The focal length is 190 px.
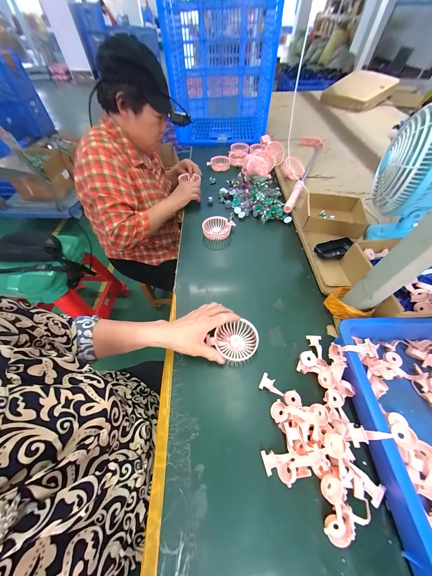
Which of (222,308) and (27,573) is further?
(222,308)

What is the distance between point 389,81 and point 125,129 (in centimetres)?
159.7

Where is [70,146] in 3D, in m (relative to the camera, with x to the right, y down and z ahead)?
(-1.202, -1.175, 1.600)

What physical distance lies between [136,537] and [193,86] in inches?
71.30

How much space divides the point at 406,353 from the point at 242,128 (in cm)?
125.5

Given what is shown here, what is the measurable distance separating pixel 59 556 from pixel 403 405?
1.640ft

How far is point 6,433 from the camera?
0.529 feet

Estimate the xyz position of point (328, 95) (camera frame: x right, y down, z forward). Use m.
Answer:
(0.712, -1.226, 1.227)

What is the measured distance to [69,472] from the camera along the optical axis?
197 millimetres

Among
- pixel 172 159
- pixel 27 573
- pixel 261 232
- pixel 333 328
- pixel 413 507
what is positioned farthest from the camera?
pixel 172 159

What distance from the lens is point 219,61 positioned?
97.8cm

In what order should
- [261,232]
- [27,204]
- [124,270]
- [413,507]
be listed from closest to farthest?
[413,507]
[261,232]
[124,270]
[27,204]

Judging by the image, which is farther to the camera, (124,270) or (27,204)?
(27,204)

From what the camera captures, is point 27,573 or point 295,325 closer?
point 27,573

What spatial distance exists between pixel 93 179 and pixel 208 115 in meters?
0.99

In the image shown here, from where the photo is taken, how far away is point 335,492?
264mm

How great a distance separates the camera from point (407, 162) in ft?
1.20

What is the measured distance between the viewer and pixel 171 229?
0.82 m

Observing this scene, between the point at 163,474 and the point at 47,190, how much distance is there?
1.96m

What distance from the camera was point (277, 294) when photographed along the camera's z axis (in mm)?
498

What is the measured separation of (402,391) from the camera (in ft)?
1.15

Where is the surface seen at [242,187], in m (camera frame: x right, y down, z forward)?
(0.099, -0.376, 0.721)

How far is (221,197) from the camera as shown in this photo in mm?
721
